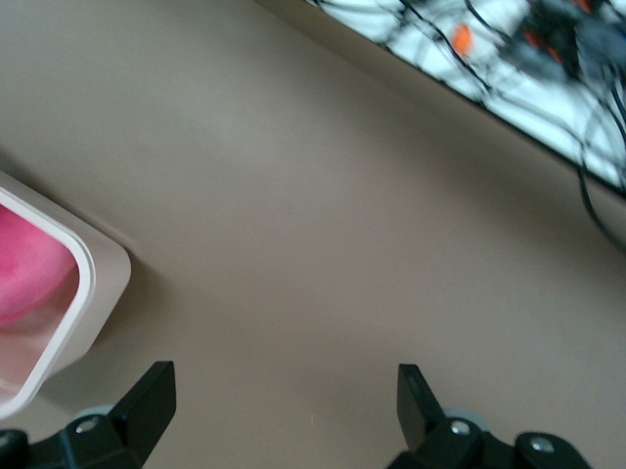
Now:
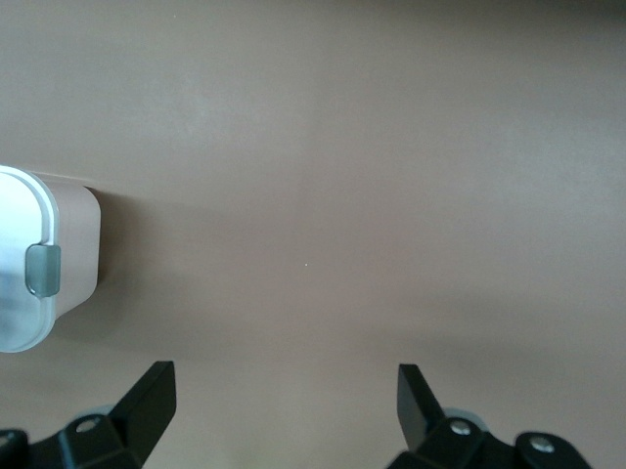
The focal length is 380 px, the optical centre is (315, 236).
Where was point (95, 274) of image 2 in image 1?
[96, 337]
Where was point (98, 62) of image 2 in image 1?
[198, 136]
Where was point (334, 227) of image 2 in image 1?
[359, 391]
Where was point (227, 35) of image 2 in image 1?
[333, 166]
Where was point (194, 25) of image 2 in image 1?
[305, 144]
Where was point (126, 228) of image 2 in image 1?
[150, 303]
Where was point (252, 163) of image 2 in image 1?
[305, 295]
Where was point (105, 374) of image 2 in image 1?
hidden
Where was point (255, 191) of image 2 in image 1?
[296, 324]
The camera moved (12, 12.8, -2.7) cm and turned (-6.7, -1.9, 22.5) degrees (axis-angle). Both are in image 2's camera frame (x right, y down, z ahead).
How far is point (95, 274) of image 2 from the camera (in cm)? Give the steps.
In image 1: (96, 337)
Lens distortion: small
Without the rotation = (96, 337) rotated by (6.7, 1.9, -22.5) degrees = (163, 360)
Parallax in y = 360 - 274 = 86 px
Pixels from centre = 360 - 236 = 124 px
Depth = (focal length * move down - pixels from centre * move ahead) / parallax = (380 * 12.8 - 124 * (-2.7)) / 86 = (4864 - (-334.8)) / 86 = 5198.8 / 86 = 60.5 cm
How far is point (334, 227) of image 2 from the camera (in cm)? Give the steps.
In image 1: (359, 391)
Lens distortion: small
Without the rotation = (359, 391) rotated by (6.7, 1.9, -22.5) degrees = (416, 313)
Parallax in y = 313 - 227 = 86 px
Pixels from centre = 313 - 236 = 77 px
Depth = (focal length * move down - pixels from centre * move ahead) / parallax = (380 * 12.8 - 77 * (-2.7)) / 86 = (4864 - (-207.9)) / 86 = 5071.9 / 86 = 59.0 cm
